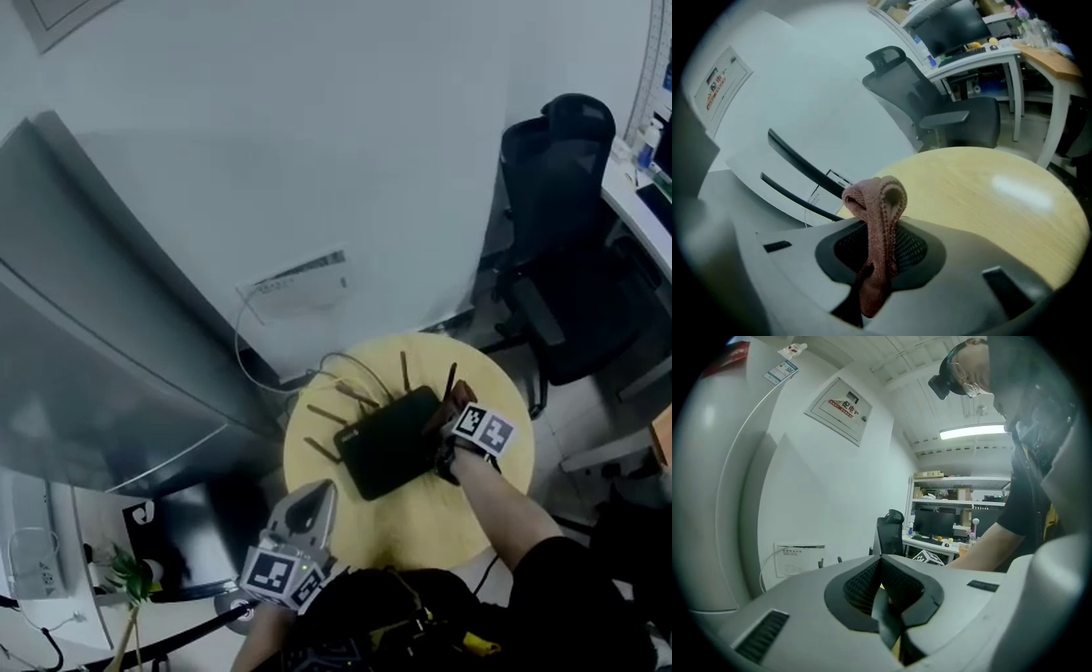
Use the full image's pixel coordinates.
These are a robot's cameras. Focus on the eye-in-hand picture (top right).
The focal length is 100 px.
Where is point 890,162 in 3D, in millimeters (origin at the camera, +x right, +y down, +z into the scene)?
(54, -21, 693)

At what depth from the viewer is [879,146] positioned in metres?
0.629

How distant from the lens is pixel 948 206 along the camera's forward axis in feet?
0.398

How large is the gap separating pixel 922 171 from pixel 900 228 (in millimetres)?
139

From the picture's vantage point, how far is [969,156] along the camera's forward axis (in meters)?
0.137

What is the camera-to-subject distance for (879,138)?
2.019ft

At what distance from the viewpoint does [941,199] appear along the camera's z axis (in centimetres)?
13.6

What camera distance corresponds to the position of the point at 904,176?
0.729 feet

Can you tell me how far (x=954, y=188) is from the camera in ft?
0.428

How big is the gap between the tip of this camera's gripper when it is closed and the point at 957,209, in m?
0.110

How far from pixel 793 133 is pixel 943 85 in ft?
5.155

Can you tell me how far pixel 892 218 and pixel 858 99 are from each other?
2.019 feet

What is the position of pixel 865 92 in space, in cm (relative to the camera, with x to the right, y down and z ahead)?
(-10.3, -43.7, 50.5)

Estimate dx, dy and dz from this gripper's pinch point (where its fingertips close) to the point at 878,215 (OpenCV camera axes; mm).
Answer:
(4, -10, -26)

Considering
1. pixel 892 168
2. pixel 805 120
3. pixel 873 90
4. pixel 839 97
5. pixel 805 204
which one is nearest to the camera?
pixel 805 204

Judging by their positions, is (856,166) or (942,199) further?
(856,166)

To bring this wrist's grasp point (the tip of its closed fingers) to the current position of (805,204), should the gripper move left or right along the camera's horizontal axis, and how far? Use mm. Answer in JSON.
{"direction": "left", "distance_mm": 121}

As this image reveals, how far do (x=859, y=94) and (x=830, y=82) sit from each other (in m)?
0.175

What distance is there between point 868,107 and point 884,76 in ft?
0.882

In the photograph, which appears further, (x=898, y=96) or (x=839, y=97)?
(x=898, y=96)

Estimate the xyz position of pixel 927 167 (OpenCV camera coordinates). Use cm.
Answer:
(9.1, 0.3, 19.1)

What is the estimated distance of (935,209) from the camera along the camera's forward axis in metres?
0.133

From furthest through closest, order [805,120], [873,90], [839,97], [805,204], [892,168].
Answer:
[873,90] > [839,97] > [805,120] > [892,168] > [805,204]

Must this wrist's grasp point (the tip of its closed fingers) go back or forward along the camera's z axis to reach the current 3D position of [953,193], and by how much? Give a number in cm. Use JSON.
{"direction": "forward", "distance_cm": 2.1}

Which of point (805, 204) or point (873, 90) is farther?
point (873, 90)

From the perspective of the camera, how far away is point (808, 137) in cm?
42.7

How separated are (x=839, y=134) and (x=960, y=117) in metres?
0.564
